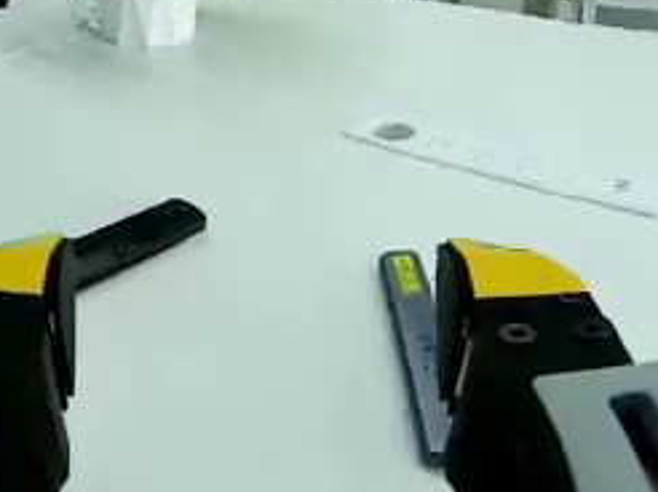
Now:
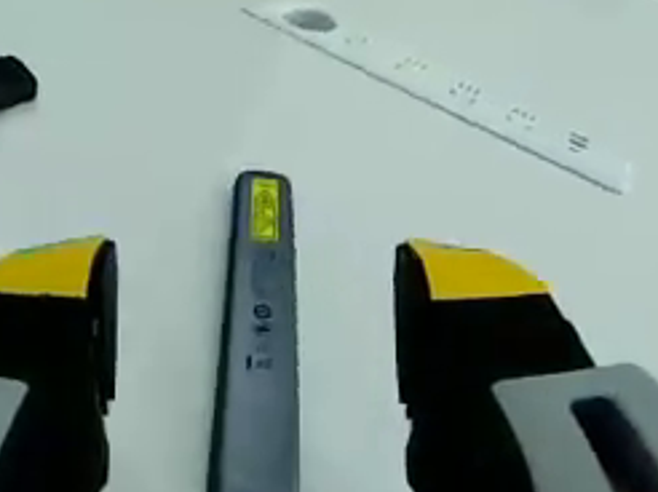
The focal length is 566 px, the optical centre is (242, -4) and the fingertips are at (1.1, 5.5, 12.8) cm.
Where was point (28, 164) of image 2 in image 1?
[219, 278]
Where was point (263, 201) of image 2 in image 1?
[404, 270]
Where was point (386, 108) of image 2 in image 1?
[470, 190]
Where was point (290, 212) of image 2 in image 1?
[423, 272]
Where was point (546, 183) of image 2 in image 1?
[604, 223]
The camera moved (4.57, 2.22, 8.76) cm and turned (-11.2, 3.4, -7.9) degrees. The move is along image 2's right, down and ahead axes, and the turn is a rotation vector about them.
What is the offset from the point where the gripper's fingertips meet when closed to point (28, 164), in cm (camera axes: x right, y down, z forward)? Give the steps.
Same point in image 1: (219, 278)
Lens distortion: too large to triangulate
Estimated depth ≈ 23.0 cm
Right of the camera ≈ -9.5 cm
Down from the camera ≈ 7.4 cm
Offset = (right, down, depth) − fingertips = (-9.5, 7.4, 23.0) − (1.1, 5.5, 12.8) = (-10.6, 1.9, 10.2) cm
Between the fingers? no
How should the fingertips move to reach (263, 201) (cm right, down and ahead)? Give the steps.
Same point in image 1: (404, 270)
Lens distortion: too large to triangulate
Estimated depth ≈ 21.7 cm
Right of the camera ≈ 0.8 cm
Down from the camera ≈ 8.3 cm
Offset = (right, down, depth) − fingertips = (0.8, 8.3, 21.7) − (1.1, 5.5, 12.8) = (-0.3, 2.8, 8.9) cm
Between the fingers? no
